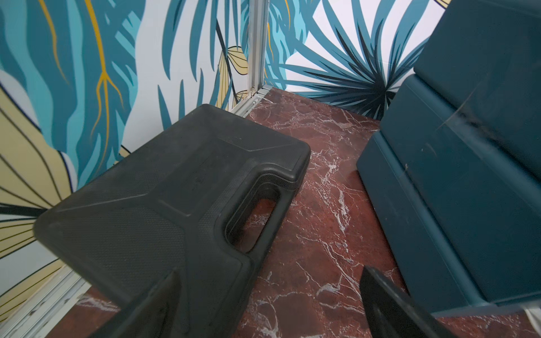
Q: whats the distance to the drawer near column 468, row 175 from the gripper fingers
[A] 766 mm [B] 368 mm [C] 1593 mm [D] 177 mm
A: D
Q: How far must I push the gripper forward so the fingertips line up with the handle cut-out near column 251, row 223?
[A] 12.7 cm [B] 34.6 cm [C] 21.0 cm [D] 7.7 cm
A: A
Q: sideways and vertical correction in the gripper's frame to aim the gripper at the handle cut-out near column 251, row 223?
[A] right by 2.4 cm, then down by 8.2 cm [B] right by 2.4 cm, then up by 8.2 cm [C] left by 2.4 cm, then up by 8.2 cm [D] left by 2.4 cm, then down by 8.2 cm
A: D
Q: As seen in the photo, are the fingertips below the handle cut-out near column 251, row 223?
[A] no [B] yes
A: B
